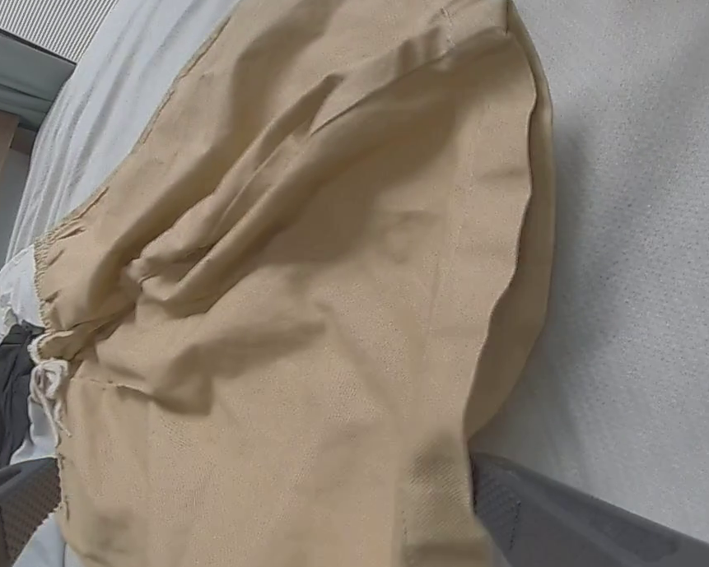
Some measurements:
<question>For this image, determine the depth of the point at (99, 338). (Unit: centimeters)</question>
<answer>30.9</answer>
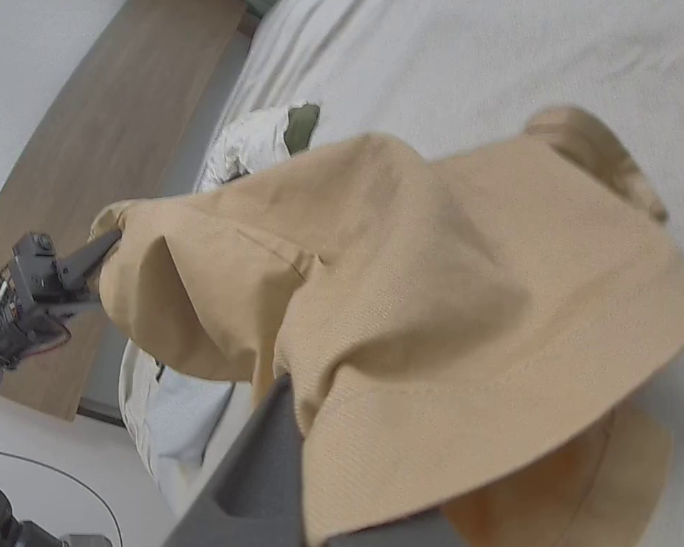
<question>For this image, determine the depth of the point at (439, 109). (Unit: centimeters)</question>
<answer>30.0</answer>
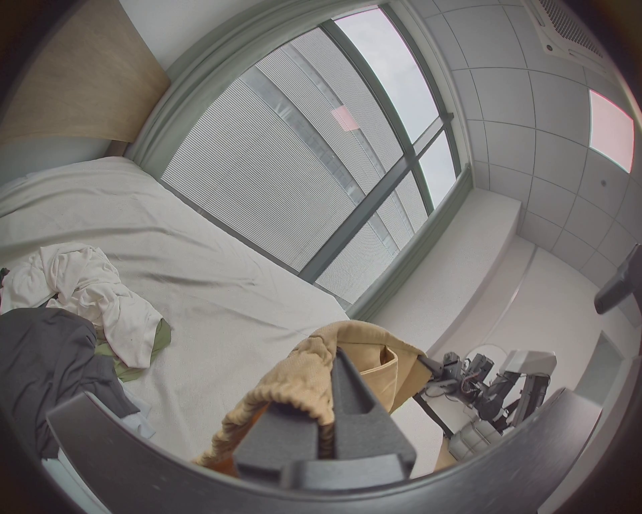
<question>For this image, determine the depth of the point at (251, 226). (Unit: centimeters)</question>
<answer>118.1</answer>
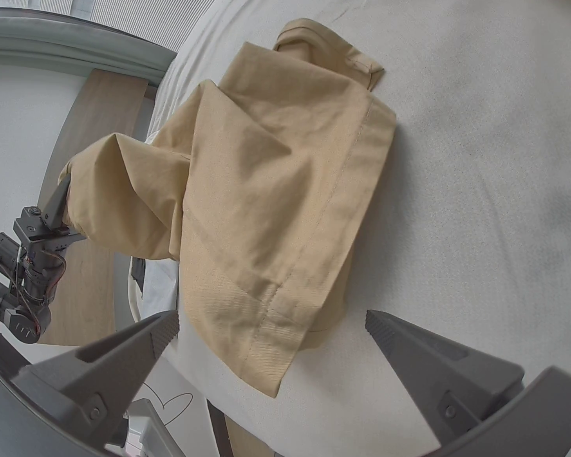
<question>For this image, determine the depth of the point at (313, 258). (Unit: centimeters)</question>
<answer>9.6</answer>
